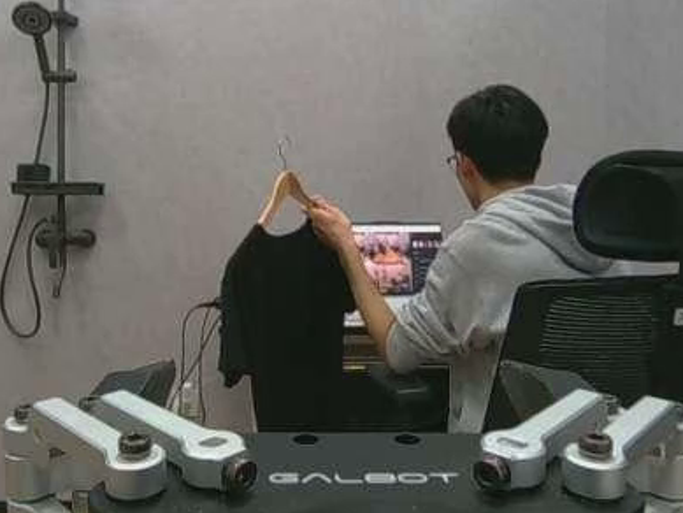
Input: Tell me if point (587,25) is nearer to the camera than 5 meters.
Output: yes
Input: How far into the scene is point (234,60), counting from the camera? Measure in m.
Output: It's roughly 2.26 meters from the lens.
Input: Say the depth of point (452,90). Measure in m.
Output: Somewhere near 2.30 meters.
Input: Out of point (151,113) and the garment at (278,317), which is closer in?
Output: That's the garment at (278,317).
Input: Where along the depth axis is point (246,158), counting from the camera? Measure in m.
Output: Roughly 2.29 meters.
